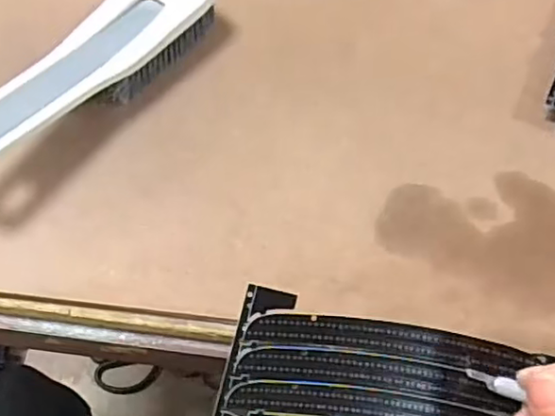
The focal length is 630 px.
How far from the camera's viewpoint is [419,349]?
11.98 inches

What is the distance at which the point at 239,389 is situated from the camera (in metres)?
0.285

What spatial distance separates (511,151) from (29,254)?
0.883 ft

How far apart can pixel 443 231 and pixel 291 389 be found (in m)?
0.120

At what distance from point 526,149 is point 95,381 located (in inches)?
23.63

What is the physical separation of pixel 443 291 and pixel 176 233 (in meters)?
0.137

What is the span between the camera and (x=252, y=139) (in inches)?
14.35

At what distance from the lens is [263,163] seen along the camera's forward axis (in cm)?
35.7

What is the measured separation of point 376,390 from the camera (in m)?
0.302

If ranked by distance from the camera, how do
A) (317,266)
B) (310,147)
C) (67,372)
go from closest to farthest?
(317,266) < (310,147) < (67,372)

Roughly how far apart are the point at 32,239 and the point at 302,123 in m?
0.165

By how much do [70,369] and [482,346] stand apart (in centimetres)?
61.3

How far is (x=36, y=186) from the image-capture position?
333 mm

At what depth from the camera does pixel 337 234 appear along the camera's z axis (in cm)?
33.9

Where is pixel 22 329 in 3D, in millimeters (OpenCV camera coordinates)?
(-131, 62, 306)

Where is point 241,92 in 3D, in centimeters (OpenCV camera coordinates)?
(-2.3, -6.6, 38.0)

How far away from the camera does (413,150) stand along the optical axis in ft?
1.229

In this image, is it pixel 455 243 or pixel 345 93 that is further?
pixel 345 93

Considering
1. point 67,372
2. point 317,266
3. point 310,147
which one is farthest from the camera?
point 67,372

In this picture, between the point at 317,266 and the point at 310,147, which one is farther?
the point at 310,147

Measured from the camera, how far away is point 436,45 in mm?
417

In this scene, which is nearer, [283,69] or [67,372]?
[283,69]

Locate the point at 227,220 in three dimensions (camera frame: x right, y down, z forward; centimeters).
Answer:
(-2.7, 0.7, 33.6)
